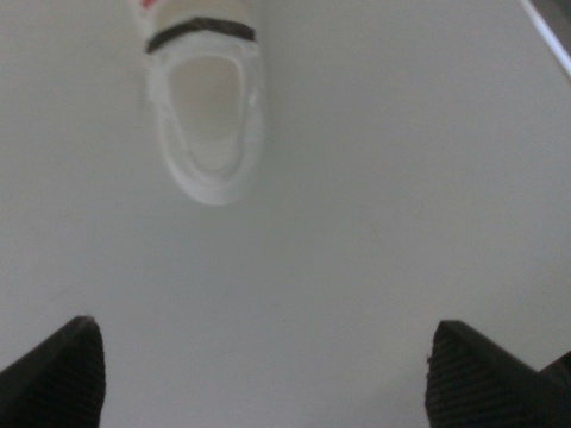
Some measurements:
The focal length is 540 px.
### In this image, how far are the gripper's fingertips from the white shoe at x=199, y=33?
It measures 11.8cm.

